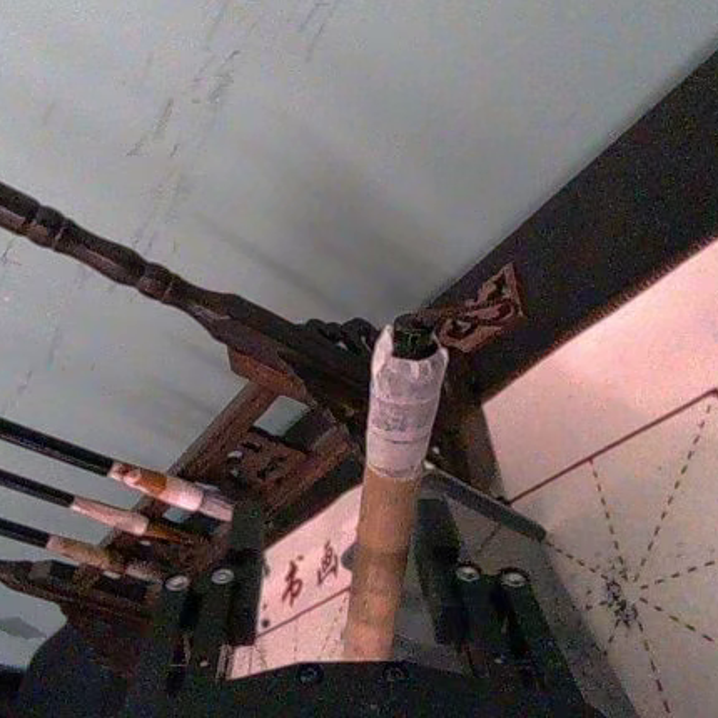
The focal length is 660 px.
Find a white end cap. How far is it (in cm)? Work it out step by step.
Position in the image: (406, 396)
Opposite edges: (369, 397), (436, 412)
Size in pixels = √((436 − 369)² + (412 − 397)²) = 69 px
True size ≈ 1.5 cm
Distance from the camera = focal length × true size ÷ size in pixels = 660 × 1.5 ÷ 69 = 14.3 cm
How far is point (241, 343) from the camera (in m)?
0.247
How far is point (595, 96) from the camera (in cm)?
29.9
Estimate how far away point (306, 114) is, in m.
0.311
